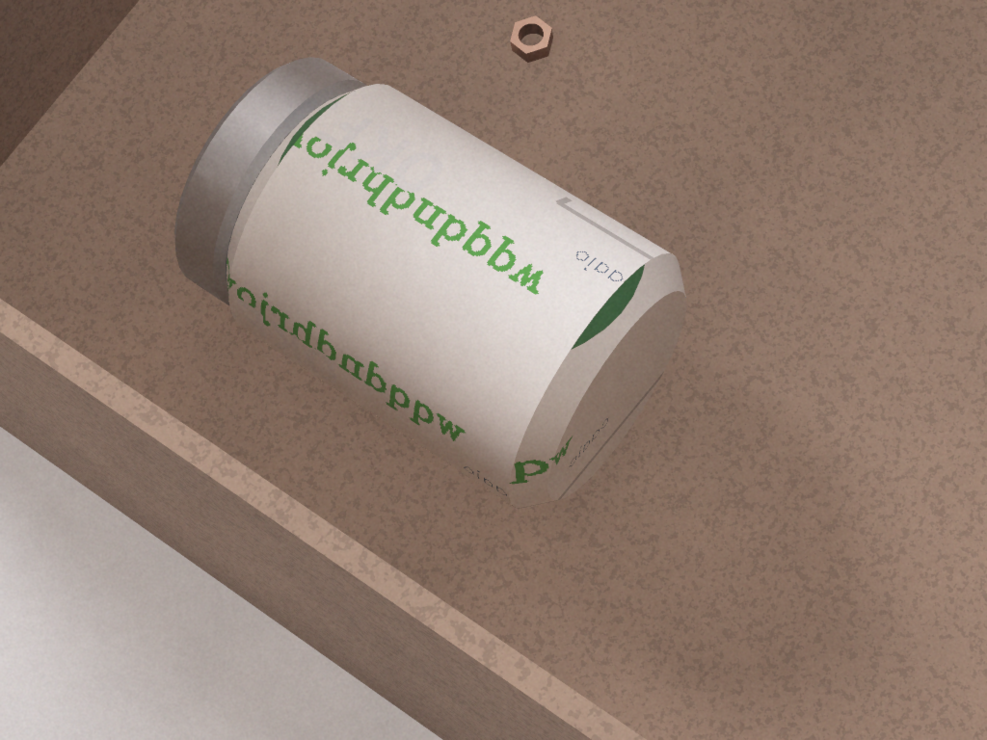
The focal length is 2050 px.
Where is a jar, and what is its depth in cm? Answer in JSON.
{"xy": [430, 278], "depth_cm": 43.2}
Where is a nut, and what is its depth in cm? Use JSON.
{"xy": [528, 29], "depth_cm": 52.2}
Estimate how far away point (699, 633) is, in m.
0.464
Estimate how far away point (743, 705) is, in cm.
45.7
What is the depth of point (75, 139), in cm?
52.8
